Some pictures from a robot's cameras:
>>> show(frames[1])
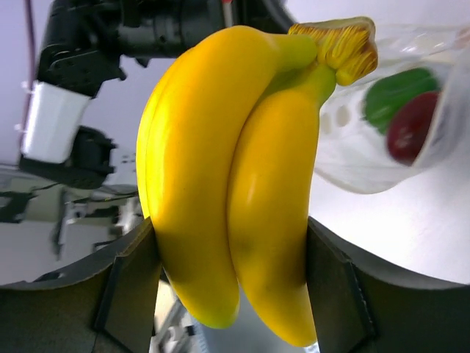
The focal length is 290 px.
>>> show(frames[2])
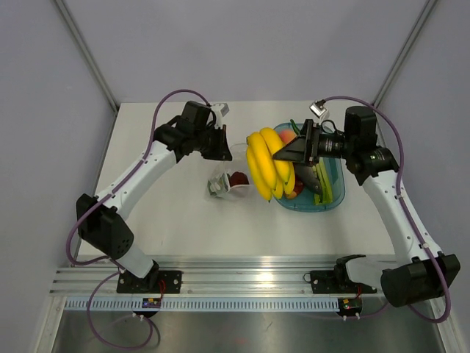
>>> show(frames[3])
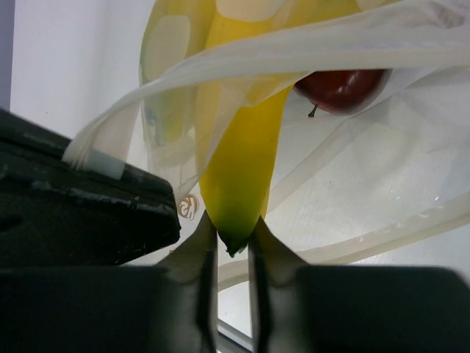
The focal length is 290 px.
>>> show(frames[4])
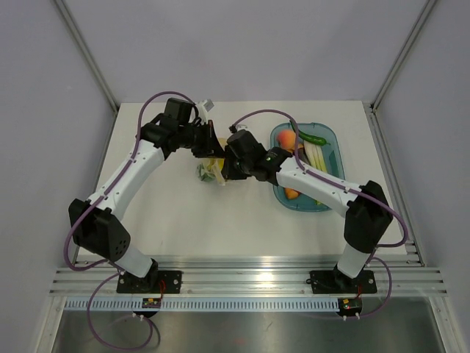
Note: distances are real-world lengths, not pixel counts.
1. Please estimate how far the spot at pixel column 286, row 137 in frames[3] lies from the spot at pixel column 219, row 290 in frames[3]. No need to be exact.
21 cm
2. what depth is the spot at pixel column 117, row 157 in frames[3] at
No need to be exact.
7 cm
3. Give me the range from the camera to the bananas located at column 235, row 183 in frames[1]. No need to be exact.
11 cm
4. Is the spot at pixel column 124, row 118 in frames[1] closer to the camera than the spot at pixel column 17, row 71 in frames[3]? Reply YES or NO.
NO
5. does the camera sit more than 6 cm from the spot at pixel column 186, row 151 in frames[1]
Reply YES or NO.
YES
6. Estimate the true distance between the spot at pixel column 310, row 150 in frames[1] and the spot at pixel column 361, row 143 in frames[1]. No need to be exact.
41 cm
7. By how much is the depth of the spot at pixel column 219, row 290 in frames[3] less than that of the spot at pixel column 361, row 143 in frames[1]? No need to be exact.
12 cm
